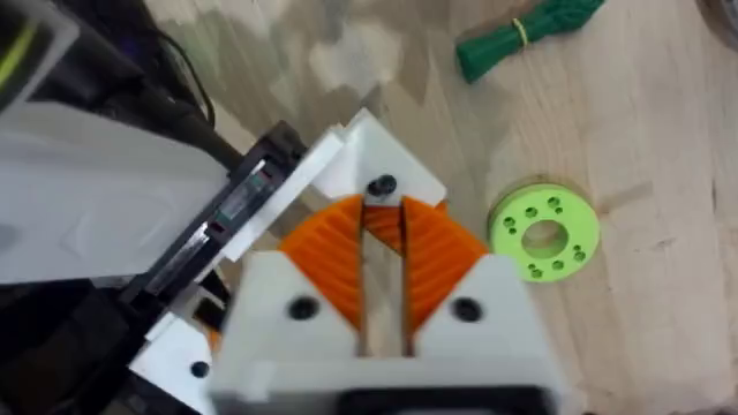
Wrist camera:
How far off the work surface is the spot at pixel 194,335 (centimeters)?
Measured up from the work surface, the spot at pixel 194,335 is at 18.8 centimetres.
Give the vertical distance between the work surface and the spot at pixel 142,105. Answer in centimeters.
The spot at pixel 142,105 is 17.7 centimetres above the work surface.
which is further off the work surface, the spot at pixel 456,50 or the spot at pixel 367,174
The one that's higher is the spot at pixel 367,174.
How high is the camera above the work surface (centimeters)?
The lens's height over the work surface is 34.8 centimetres.
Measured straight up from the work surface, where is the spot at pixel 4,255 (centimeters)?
The spot at pixel 4,255 is 25.3 centimetres above the work surface.
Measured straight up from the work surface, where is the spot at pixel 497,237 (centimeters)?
Measured up from the work surface, the spot at pixel 497,237 is at 1.8 centimetres.
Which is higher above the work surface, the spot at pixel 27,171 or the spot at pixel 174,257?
Of the spot at pixel 27,171 and the spot at pixel 174,257, the spot at pixel 27,171 is higher.
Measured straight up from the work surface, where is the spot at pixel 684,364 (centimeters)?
Relative to the work surface, the height of the spot at pixel 684,364 is 0.0 centimetres.
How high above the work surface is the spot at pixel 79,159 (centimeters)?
Relative to the work surface, the height of the spot at pixel 79,159 is 24.1 centimetres.
